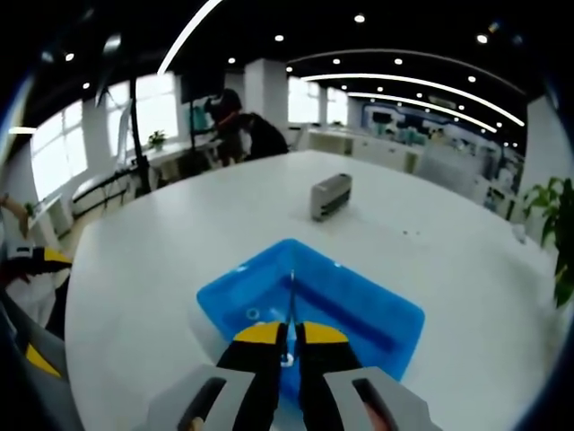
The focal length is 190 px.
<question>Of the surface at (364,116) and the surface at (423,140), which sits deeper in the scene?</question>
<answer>The surface at (364,116), by depth.</answer>
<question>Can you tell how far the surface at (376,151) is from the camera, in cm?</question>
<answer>Roughly 210 cm.</answer>
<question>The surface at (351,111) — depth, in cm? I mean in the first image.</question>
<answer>It's about 504 cm away.</answer>
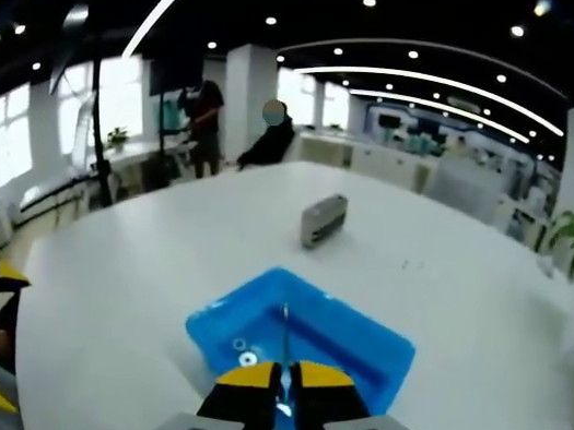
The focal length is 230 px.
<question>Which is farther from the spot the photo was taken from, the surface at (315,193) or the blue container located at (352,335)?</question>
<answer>The surface at (315,193) is further away.</answer>
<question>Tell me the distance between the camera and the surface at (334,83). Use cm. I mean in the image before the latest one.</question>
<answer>Roughly 439 cm from the viewpoint.</answer>
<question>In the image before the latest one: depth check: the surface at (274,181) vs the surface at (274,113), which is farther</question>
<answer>The surface at (274,113).</answer>
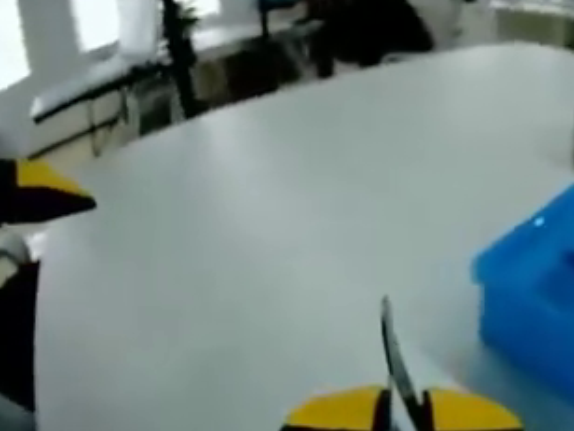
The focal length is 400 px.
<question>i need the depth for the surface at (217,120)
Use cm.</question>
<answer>63 cm.</answer>
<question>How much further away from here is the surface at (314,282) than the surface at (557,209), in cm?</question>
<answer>Just about 7 cm.</answer>
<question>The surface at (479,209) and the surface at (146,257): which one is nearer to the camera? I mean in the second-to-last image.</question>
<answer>Closer: the surface at (146,257)</answer>
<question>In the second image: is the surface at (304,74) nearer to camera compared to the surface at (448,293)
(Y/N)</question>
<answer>N</answer>
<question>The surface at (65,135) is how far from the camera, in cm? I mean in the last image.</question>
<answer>Estimated at 376 cm.</answer>
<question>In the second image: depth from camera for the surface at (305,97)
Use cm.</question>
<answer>504 cm from the camera.</answer>
